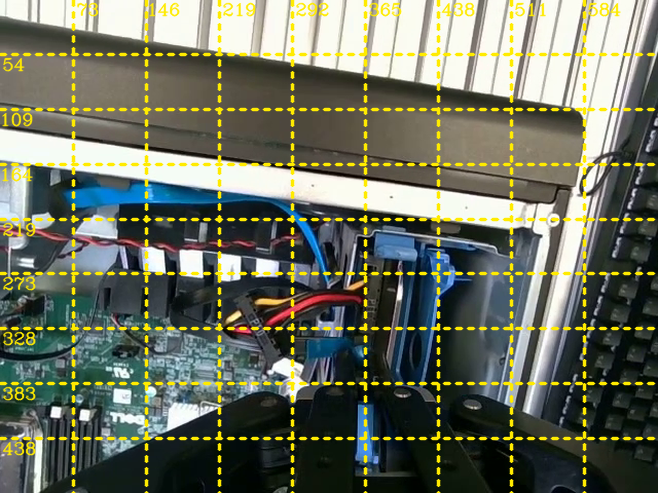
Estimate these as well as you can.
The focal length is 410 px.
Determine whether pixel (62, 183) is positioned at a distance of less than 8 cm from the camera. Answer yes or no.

no

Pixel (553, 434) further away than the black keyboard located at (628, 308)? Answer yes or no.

no

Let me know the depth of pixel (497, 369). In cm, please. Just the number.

17.8

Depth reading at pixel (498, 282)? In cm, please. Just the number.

18.9

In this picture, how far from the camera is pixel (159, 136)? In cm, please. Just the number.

14.0

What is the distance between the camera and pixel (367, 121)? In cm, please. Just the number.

14.1

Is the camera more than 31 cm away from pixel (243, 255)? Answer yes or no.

no

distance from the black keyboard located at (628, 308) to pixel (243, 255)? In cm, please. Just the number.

28.8

